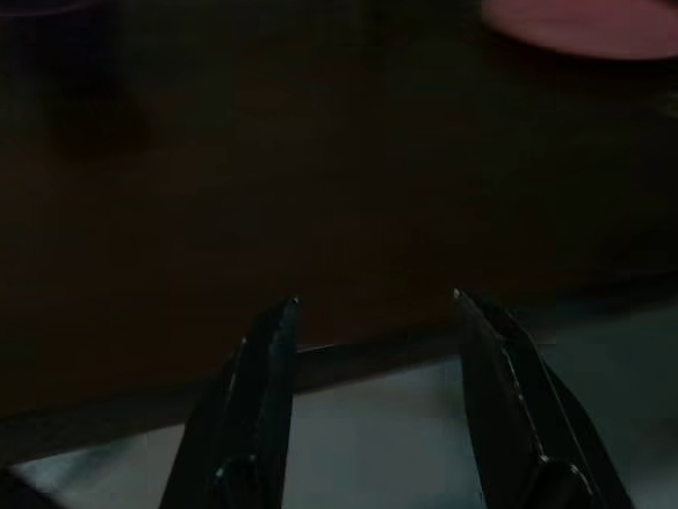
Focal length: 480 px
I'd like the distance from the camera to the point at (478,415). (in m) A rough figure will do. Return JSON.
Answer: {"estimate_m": 0.09}
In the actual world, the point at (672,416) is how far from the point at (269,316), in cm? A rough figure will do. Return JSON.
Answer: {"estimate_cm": 99}
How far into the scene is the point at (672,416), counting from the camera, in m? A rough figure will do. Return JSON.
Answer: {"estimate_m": 0.84}
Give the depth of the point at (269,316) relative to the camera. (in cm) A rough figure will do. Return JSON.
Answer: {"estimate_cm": 10}
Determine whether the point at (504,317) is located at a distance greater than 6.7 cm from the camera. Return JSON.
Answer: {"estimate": true}
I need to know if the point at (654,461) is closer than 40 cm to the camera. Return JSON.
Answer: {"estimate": false}
